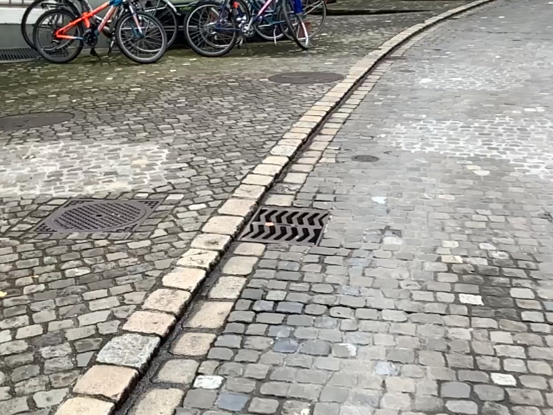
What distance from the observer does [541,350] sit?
2915 mm

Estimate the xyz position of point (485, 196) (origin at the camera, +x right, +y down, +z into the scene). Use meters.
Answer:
(1.13, -0.06, 4.50)

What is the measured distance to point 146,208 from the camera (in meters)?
4.21

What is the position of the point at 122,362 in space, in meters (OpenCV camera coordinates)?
(-0.49, 0.49, 2.71)

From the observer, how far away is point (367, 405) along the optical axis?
2575 mm

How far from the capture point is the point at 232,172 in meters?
4.78

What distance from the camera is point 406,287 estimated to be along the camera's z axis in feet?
11.1

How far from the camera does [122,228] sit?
12.9ft

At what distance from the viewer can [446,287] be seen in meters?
3.40

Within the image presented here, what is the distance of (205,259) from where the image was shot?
355 centimetres

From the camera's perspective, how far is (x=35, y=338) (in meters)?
2.89

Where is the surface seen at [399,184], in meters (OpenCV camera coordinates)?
(0.68, -0.13, 4.66)
